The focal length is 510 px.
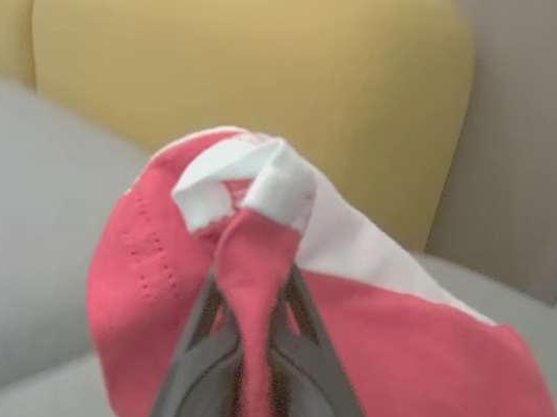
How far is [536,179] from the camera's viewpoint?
81.9 centimetres

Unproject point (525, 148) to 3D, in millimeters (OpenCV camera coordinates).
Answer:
(389, -94, 821)

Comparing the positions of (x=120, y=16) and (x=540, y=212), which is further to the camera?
(x=120, y=16)

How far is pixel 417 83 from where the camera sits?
71.4cm

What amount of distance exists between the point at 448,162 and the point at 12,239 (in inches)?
26.59

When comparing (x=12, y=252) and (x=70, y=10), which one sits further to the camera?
(x=70, y=10)

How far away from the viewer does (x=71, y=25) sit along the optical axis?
120.1 centimetres

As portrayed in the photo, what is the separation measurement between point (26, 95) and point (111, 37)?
0.267 metres

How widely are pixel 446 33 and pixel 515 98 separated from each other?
0.546 ft

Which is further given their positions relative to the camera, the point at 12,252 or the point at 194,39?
the point at 194,39

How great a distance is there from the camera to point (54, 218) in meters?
0.600

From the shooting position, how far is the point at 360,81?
0.672 meters

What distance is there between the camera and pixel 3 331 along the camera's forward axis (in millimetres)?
452

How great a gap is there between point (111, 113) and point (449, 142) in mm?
708

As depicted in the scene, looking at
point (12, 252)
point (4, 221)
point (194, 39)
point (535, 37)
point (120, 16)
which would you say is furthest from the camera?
point (120, 16)

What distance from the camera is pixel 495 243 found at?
883mm

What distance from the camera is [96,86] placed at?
115.2 cm

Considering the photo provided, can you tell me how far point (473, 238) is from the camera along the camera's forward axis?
0.909 metres

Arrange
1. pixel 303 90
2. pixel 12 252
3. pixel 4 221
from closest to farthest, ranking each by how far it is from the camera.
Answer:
pixel 12 252 → pixel 4 221 → pixel 303 90

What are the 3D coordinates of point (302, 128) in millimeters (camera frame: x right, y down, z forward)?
(35, -113, 726)

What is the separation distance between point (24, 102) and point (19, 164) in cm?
43.4

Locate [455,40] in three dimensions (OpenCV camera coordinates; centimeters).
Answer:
(26.2, -24.8, 77.3)

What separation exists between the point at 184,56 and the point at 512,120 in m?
0.554
